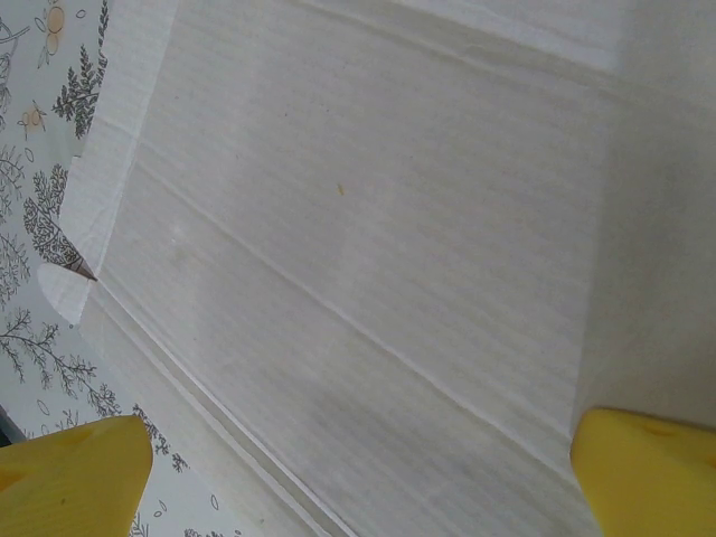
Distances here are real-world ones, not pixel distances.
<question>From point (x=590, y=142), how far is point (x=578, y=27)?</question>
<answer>around 2.4 centimeters</answer>
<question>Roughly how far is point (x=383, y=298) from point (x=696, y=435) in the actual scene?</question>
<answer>around 6.9 centimeters</answer>
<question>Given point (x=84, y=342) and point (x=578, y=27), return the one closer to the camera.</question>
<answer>point (x=578, y=27)</answer>
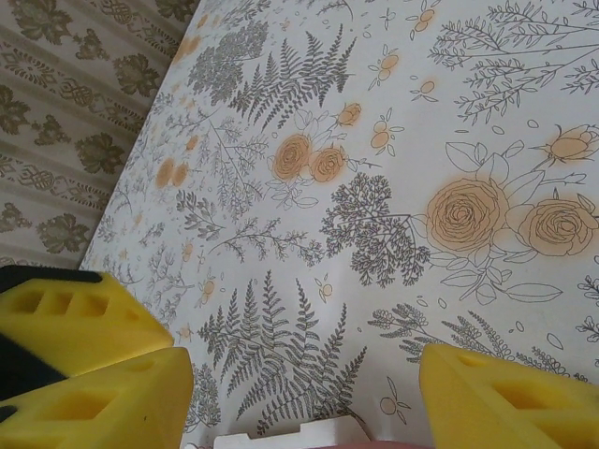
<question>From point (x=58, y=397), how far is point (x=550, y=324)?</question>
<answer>around 16.9 centimeters</answer>
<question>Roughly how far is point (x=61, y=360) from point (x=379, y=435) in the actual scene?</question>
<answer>around 14.8 centimeters</answer>
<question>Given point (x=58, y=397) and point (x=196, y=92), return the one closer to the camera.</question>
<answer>point (x=58, y=397)</answer>
